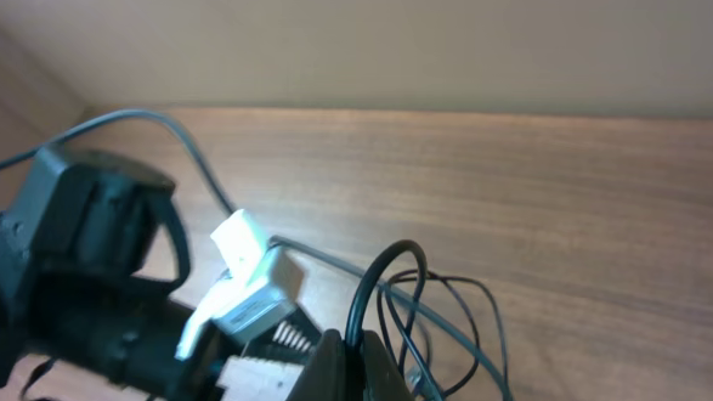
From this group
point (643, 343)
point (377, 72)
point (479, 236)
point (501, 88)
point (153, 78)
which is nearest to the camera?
point (643, 343)

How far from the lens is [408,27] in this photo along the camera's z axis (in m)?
0.476

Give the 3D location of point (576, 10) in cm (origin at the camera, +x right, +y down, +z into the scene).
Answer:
(22.3, -19.3, 40.0)

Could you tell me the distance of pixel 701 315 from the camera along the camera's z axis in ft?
1.152

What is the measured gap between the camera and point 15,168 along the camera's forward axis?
758 mm

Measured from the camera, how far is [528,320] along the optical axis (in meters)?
0.390

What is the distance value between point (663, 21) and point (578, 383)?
0.354m

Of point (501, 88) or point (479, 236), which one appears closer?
point (479, 236)

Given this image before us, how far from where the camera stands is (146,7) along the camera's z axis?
57.8cm

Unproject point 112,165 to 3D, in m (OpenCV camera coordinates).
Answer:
(-0.136, -0.019, 0.217)

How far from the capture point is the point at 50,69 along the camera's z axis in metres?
0.798

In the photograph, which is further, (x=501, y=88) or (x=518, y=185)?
(x=501, y=88)

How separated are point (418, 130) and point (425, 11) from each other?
0.519ft

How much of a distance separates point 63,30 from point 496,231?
78.5 cm

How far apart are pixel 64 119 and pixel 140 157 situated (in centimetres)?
27.3

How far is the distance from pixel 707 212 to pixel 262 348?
44.4 cm

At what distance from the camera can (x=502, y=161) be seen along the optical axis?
492mm

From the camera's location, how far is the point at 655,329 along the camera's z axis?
0.355 meters

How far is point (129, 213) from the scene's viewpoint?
22.0 centimetres

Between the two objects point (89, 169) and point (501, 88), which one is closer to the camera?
point (89, 169)

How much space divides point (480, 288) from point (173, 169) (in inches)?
21.06

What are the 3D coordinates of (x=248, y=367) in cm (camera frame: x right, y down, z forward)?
(-12.4, 19.2, 44.7)

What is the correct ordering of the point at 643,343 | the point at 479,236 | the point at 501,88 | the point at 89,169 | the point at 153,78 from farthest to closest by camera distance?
1. the point at 153,78
2. the point at 501,88
3. the point at 479,236
4. the point at 643,343
5. the point at 89,169
